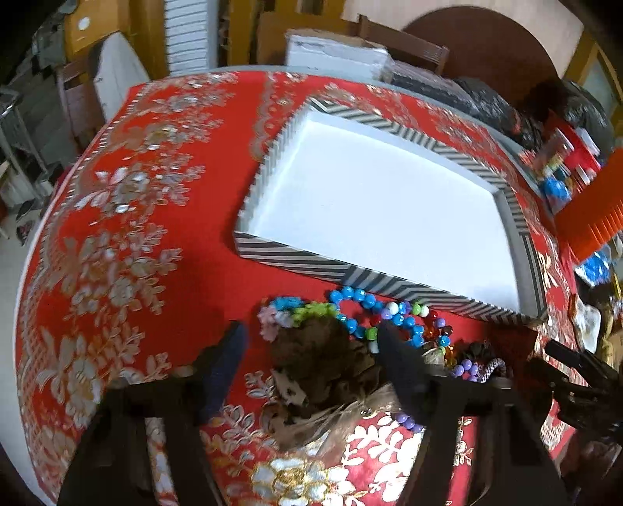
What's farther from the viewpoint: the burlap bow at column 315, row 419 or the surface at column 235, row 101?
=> That would be the surface at column 235, row 101.
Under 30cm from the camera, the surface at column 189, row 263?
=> yes
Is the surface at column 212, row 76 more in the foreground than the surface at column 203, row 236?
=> no
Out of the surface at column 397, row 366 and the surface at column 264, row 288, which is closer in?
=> I'd say the surface at column 397, row 366.
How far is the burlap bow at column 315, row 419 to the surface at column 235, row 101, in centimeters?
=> 39.9cm
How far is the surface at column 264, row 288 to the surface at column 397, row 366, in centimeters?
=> roughly 11.5cm
